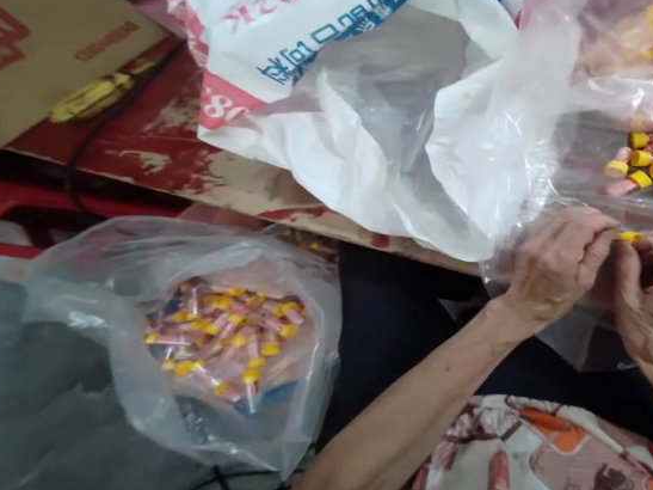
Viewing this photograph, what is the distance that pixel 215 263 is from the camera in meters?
0.567

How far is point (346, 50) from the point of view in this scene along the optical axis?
45.1cm

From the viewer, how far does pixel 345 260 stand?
55.5 cm

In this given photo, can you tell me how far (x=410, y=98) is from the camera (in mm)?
458

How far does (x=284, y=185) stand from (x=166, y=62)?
0.463m

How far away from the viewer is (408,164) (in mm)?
421

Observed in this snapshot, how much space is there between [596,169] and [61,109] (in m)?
0.884

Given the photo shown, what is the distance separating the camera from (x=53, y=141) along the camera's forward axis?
0.832 meters

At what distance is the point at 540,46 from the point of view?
0.303 m

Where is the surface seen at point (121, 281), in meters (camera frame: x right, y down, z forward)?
(-0.244, 0.049, 0.635)

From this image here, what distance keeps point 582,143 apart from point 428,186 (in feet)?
0.613

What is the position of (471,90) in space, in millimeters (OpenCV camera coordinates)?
(124, -188, 302)

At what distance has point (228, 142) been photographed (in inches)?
18.35

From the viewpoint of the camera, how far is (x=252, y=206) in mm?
567

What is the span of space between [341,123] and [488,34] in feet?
0.671

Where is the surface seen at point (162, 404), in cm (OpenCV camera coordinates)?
(-15.3, 21.2, 54.5)

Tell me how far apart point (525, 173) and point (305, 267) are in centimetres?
31.0
